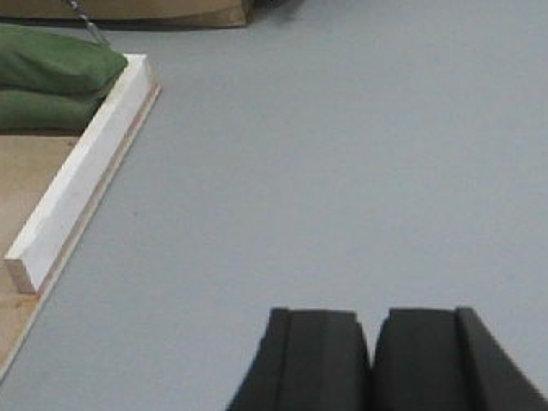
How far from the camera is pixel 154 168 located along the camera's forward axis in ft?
5.589

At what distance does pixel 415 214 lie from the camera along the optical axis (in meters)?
1.510

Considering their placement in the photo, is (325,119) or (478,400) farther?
(325,119)

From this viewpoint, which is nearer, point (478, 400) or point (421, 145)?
point (478, 400)

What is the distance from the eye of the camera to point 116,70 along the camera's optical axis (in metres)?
1.791

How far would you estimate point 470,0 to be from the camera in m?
2.161

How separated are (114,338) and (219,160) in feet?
1.576

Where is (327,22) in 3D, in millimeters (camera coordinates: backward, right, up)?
(-2140, 140, 494)

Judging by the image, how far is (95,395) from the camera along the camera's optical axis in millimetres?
1278

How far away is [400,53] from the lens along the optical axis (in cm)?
197.9

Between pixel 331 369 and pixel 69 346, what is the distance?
1.295 m

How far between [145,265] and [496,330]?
629 mm

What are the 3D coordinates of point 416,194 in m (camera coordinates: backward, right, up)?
(-1.555, 0.277, 0.020)

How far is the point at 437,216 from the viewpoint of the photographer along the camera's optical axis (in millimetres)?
1499

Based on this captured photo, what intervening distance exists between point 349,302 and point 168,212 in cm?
43.9

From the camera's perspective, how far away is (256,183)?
5.353 feet

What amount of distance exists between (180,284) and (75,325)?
0.580 ft

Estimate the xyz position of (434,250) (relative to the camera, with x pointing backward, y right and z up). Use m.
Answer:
(-1.433, 0.288, -0.082)

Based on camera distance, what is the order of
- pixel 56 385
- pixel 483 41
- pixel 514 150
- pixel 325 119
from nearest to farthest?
pixel 56 385 < pixel 514 150 < pixel 325 119 < pixel 483 41

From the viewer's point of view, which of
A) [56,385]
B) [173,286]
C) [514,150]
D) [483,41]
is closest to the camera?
[56,385]

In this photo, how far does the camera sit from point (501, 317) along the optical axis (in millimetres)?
1294

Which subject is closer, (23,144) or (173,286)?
(173,286)

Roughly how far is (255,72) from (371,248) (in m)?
0.690
